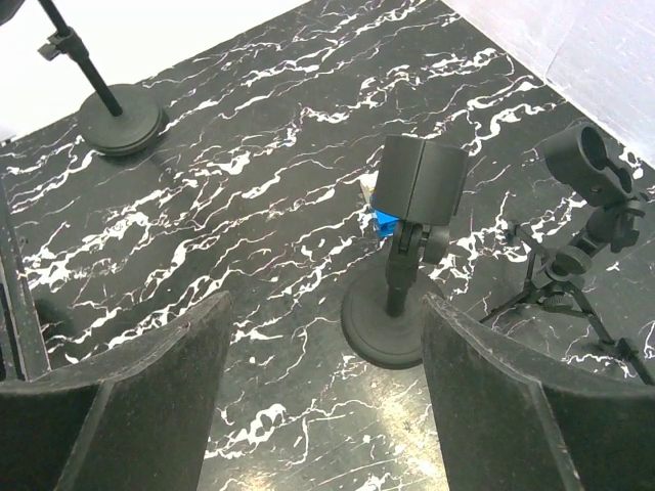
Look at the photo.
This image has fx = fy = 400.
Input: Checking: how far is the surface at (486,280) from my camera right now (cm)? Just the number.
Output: 42.7
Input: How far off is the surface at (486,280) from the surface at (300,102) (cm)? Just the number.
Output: 34.6
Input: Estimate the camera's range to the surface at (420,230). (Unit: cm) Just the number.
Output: 25.0
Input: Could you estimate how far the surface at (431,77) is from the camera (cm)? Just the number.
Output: 56.2
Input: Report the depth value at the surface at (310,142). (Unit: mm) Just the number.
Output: 531
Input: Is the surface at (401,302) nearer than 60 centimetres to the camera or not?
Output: yes
